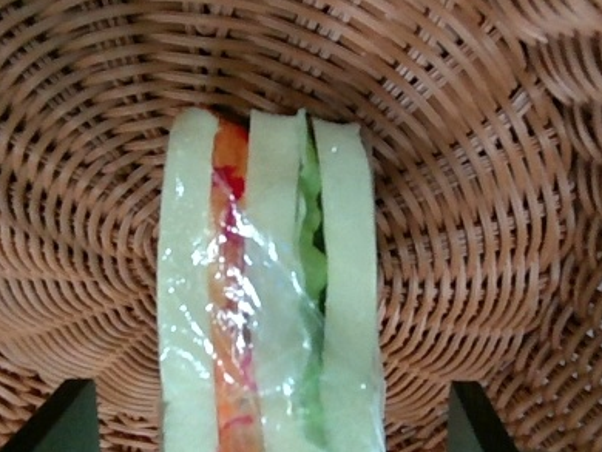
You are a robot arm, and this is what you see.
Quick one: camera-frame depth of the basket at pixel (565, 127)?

15.3 cm.

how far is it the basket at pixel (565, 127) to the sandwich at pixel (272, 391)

10.0 cm.

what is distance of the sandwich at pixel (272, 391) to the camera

13.4 cm.

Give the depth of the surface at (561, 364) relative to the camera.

19.1 cm.

